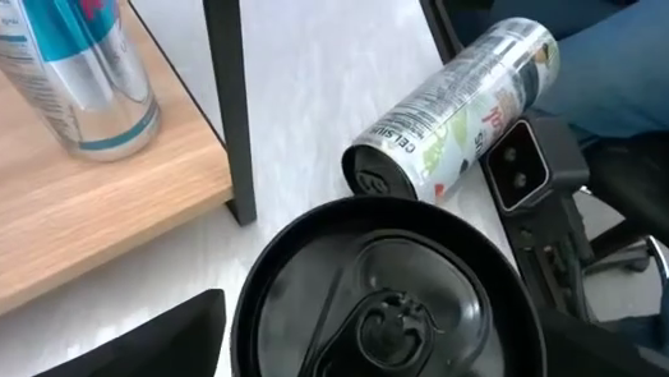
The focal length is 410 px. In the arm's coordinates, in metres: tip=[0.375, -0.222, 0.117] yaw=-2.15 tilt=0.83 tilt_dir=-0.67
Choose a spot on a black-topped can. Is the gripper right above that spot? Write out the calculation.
Black-topped can: at (396, 307)
Spot straight below the gripper: (354, 306)
Gap right in the image ≈ 0.001 m
Gap up in the image ≈ -0.011 m
Image right, in the arm's axes = (cos(yaw), sin(yaw)) = (cos(-2.15), sin(-2.15)) = (-0.547, -0.837)
Image up, in the arm's axes = (-sin(yaw), cos(yaw)) = (0.837, -0.547)
Move = gap right * image right + gap up * image up = 0.001 * (-0.547, -0.837) + (-0.011) * (0.837, -0.547) = (-0.010, 0.005) m
Target = tip + move = (0.375, -0.222) + (-0.010, 0.005) = (0.365, -0.217) m
Length of the move = sqrt((-0.010)^2 + 0.005^2) = 0.011 m
Lined up (within 0.02 m)? 0.011 < 0.02, so yes
